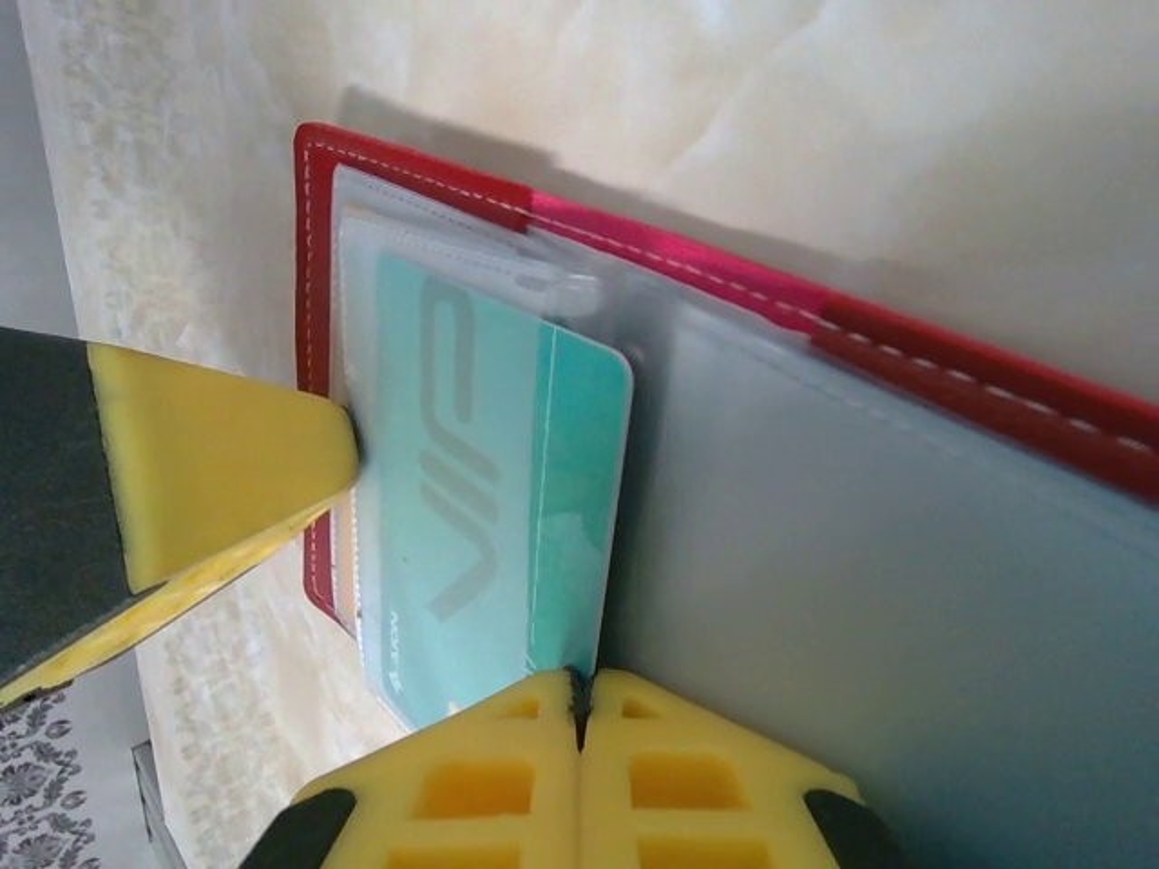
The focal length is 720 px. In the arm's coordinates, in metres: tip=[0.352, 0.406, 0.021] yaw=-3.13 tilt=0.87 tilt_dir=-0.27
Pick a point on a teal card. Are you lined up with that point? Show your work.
Teal card: at (480, 491)
Where the gripper would land, going straight down: (629, 687)
Offset right in the picture ≈ -0.021 m
Offset up in the picture ≈ 0.025 m
Picture right, in the arm's axes = (cos(yaw), sin(yaw)) = (cos(-3.13), sin(-3.13)) = (-1.000, -0.012)
Picture up, in the arm's axes = (-sin(yaw), cos(yaw)) = (0.012, -1.000)
Move = offset right × picture right + offset up × picture up = -0.021 × (-1.000, -0.012) + 0.025 × (0.012, -1.000) = (0.021, -0.025) m
Target = tip + move = (0.352, 0.406) + (0.021, -0.025) = (0.373, 0.381) m
Length of the move = √(0.021² + (-0.025)²) = 0.033 m
Lined up (within 0.02 m)? 0.033 ≥ 0.02, so no
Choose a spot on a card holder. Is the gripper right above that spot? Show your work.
Card holder: at (942, 388)
Where the gripper would land, going straight down: (629, 687)
Offset right in the picture ≈ 0.037 m
Offset up in the picture ≈ 0.046 m
Picture right, in the arm's axes = (cos(yaw), sin(yaw)) = (cos(-3.13), sin(-3.13)) = (-1.000, -0.012)
Picture up, in the arm's axes = (-sin(yaw), cos(yaw)) = (0.012, -1.000)
Move = offset right × picture right + offset up × picture up = 0.037 × (-1.000, -0.012) + 0.046 × (0.012, -1.000) = (-0.036, -0.046) m
Target = tip + move = (0.352, 0.406) + (-0.036, -0.046) = (0.316, 0.360) m
Length of the move = √((-0.036)² + (-0.046)²) = 0.058 m
Lined up (within 0.02 m)? 0.058 ≥ 0.02, so no
